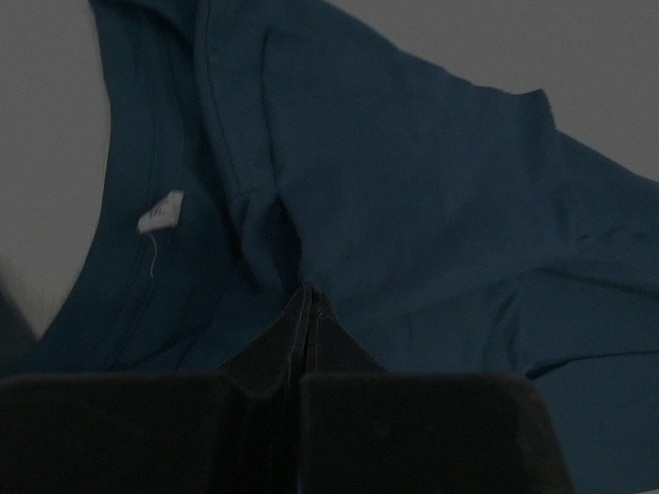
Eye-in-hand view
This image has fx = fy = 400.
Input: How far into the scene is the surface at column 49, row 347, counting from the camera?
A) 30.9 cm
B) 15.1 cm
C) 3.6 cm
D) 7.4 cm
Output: B)
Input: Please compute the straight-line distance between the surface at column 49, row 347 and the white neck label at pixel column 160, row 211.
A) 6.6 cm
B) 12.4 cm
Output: A)
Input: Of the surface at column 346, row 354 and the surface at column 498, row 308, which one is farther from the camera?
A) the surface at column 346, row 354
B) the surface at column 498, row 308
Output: B)
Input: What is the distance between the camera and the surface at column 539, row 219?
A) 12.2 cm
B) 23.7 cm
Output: B)
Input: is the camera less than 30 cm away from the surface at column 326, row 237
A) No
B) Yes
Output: B)
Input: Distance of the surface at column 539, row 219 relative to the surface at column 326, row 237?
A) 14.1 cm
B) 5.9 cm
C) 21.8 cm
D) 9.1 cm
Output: A)
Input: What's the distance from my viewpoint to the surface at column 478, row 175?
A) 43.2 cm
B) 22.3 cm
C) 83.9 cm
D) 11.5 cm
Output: B)
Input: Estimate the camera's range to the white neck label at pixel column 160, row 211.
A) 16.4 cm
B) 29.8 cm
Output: A)
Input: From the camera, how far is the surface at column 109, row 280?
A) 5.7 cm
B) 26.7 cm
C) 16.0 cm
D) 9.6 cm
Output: C)
